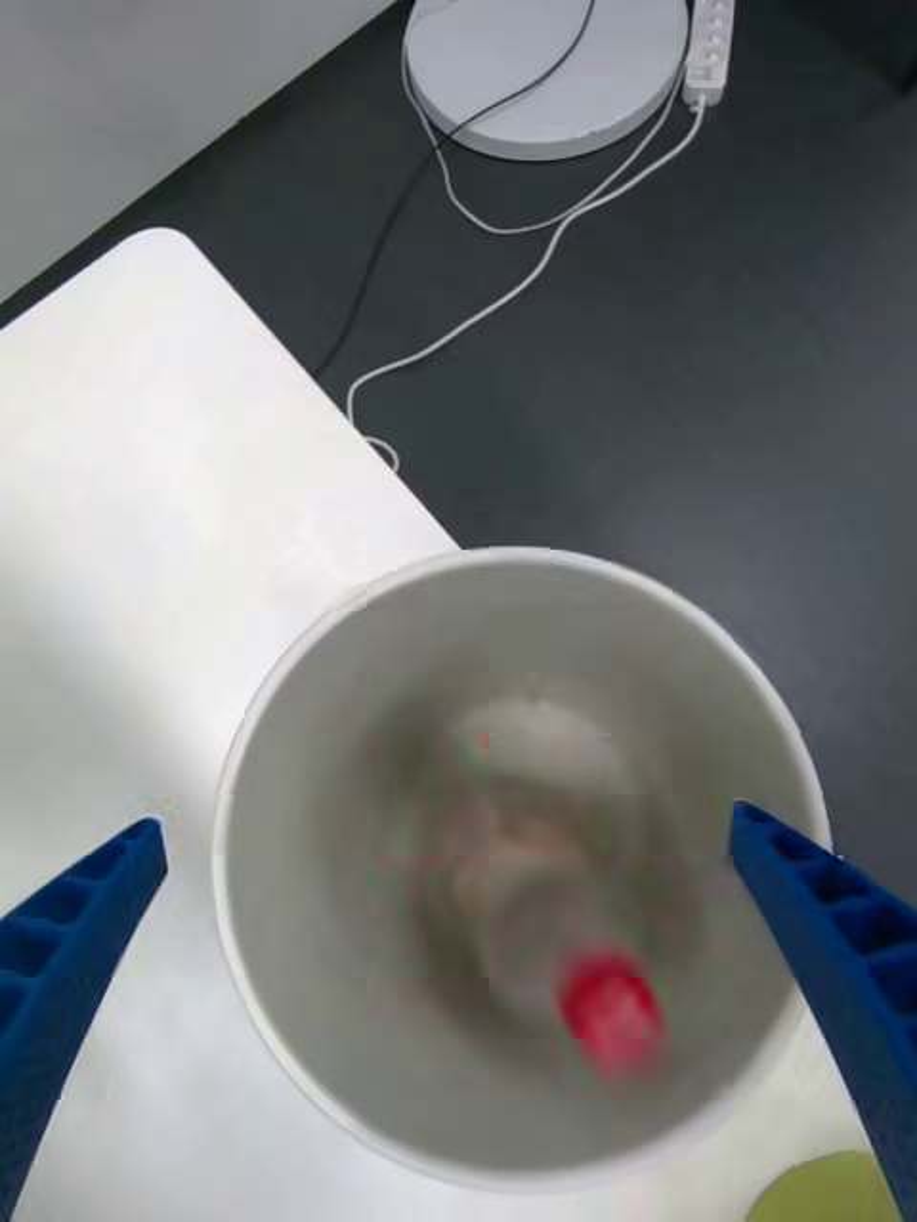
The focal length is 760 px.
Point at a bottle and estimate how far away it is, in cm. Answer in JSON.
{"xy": [602, 1003], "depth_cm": 30.3}
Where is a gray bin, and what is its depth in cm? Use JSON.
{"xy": [308, 860], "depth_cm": 32.5}
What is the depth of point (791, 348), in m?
1.343
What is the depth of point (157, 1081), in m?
0.466
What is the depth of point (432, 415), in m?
1.395
